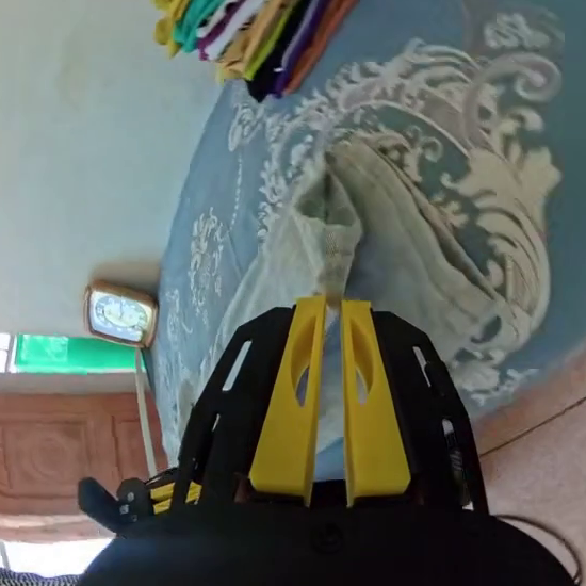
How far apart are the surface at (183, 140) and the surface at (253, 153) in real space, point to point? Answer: 55.1cm
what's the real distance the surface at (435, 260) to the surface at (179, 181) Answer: 106.2cm
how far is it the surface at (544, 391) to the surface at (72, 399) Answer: 301.0cm
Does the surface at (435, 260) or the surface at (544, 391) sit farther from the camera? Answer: the surface at (544, 391)
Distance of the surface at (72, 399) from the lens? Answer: 207.8cm
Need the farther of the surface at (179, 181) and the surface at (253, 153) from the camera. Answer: the surface at (179, 181)
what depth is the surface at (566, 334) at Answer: 13.9cm
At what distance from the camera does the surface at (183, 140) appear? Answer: 92.4cm
